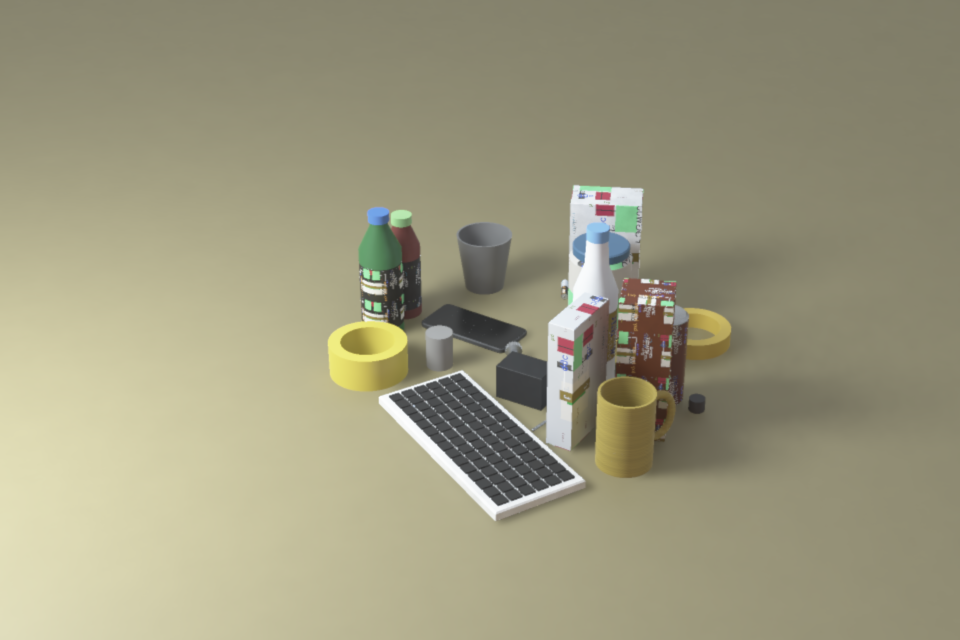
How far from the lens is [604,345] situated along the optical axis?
1.937 m

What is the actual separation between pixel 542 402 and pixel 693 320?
0.314 metres

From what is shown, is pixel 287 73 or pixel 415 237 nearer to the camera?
pixel 415 237

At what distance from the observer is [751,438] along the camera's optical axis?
195.7 centimetres

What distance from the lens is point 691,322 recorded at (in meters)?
2.201

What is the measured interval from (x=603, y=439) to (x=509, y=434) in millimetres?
133

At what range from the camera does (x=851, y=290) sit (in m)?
2.299

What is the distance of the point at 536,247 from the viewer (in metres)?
2.429

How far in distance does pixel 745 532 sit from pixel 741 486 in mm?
92

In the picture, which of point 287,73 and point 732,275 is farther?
point 287,73

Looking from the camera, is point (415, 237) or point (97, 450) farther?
point (415, 237)

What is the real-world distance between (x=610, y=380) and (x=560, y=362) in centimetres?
6.8

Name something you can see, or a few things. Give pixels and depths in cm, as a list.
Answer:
- phone (475, 327): 219.2 cm
- mug (628, 426): 184.5 cm

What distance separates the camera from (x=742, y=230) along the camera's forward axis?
8.128 feet

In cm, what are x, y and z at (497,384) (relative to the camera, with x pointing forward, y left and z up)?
(203.4, -2.4, -8.7)

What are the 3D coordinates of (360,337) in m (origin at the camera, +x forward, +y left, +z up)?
(2.122, 0.168, -0.025)

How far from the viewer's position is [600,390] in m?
1.871

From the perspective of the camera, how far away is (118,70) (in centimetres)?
313.4
